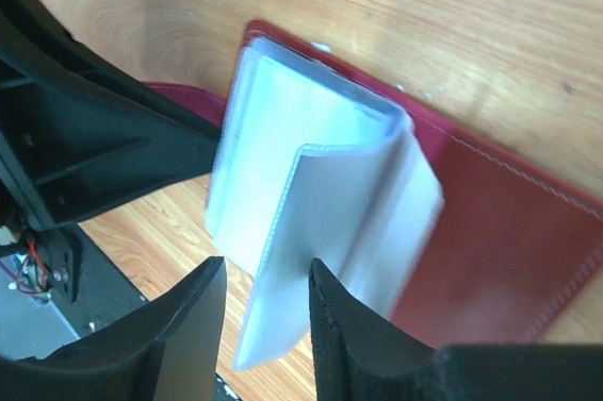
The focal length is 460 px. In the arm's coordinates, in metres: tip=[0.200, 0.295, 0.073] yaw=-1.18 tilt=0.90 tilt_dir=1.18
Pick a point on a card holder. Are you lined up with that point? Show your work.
Card holder: at (528, 236)
Going straight down, the gripper lands at: (273, 265)
Error right in the image ~ 0.064 m
Error up in the image ~ 0.010 m
Image right, in the arm's axes = (cos(yaw), sin(yaw)) = (cos(-1.18), sin(-1.18)) = (0.381, -0.925)
Image up, in the arm's axes = (-sin(yaw), cos(yaw)) = (0.925, 0.381)
Move = error right * image right + error up * image up = 0.064 * (0.381, -0.925) + 0.010 * (0.925, 0.381) = (0.034, -0.055) m
Target = tip + move = (0.200, 0.295) + (0.034, -0.055) = (0.234, 0.240) m
Length of the move = sqrt(0.034**2 + (-0.055)**2) = 0.065 m
Lined up (within 0.02 m)? 0.065 >= 0.02, so no
